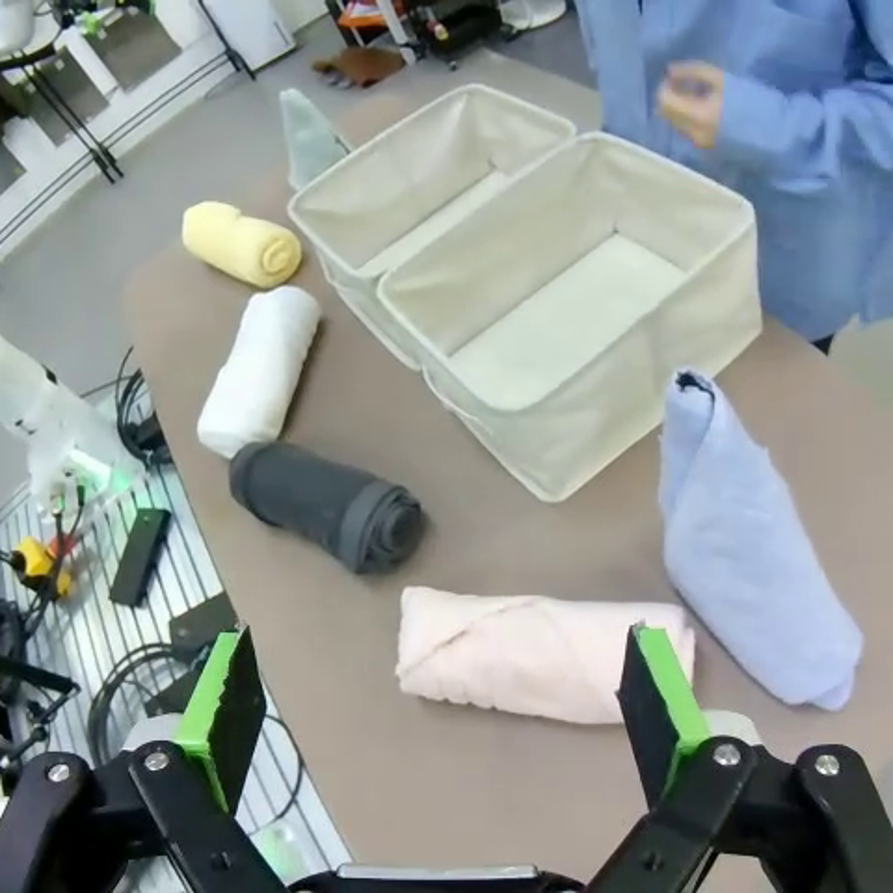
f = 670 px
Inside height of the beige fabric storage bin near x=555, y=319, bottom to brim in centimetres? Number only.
14.1
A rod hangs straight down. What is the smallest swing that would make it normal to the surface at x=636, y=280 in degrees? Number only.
1
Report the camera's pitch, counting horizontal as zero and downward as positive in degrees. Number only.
53
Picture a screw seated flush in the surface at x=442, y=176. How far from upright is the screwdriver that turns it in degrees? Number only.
86
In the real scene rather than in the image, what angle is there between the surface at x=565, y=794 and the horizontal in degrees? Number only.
0
